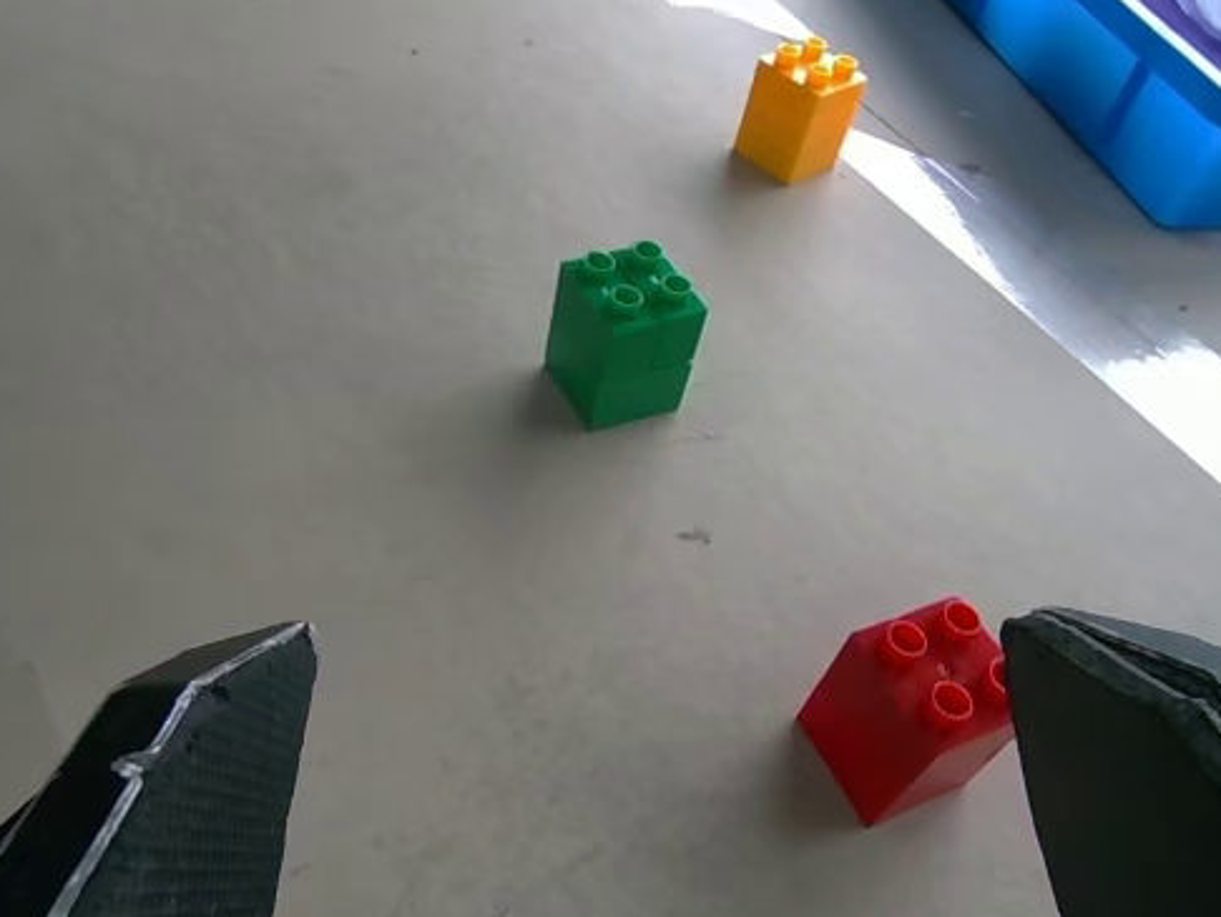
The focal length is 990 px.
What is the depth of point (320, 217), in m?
0.32
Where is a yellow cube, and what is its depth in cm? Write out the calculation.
Location: (795, 109)
Opposite edges: (780, 183), (821, 37)
Apparent size = sqrt((821 - 780)**2 + (183 - 37)**2) = 152 px
Physical size ~ 5.1 cm
Depth = focal length * physical size / apparent size = 990 * 5.1 / 152 = 33.2 cm
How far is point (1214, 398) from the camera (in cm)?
31.8
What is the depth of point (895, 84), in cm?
42.1
